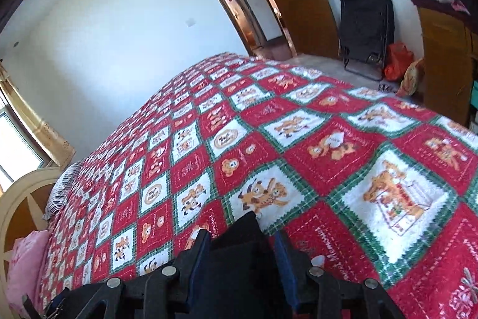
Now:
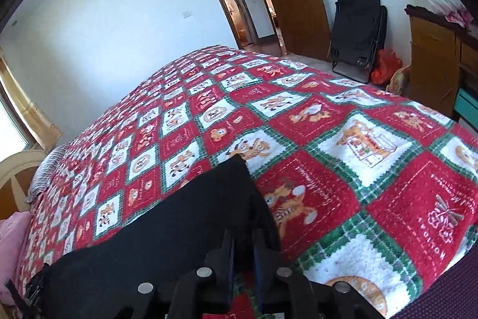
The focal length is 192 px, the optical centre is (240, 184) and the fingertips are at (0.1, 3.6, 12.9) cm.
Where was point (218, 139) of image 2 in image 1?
[230, 174]
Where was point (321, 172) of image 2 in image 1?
[344, 239]
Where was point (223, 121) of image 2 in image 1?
[235, 149]
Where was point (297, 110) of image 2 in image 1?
[316, 140]
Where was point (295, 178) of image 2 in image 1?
[314, 244]
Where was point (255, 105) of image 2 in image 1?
[268, 130]
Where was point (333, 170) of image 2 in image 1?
[358, 241]
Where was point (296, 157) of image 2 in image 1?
[316, 213]
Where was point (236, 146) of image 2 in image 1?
[249, 187]
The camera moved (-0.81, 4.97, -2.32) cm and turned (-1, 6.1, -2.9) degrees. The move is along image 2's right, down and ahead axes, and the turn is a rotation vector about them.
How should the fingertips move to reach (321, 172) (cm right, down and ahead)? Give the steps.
Same point in image 1: (344, 239)
Lens distortion: too large to triangulate
Depth by eye ≈ 14.6 cm
Right of the camera ≈ 6.6 cm
Down from the camera ≈ -1.0 cm
From the fingertips = (right, down, depth) - fingertips = (6.6, -1.0, 14.6) - (0.1, 3.6, 12.9) = (6.5, -4.6, 1.7) cm
Is that point where the fingertips would close? no
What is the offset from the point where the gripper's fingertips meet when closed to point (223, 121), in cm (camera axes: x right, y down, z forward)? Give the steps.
Same point in image 1: (235, 149)
Lens distortion: too large to triangulate
Depth by eye ≈ 33.5 cm
Right of the camera ≈ -3.1 cm
Down from the camera ≈ -11.5 cm
From the fingertips = (right, down, depth) - fingertips = (-3.1, -11.5, 33.5) - (0.1, 3.6, 12.9) = (-3.2, -15.1, 20.6) cm
Is that point where the fingertips would close? no
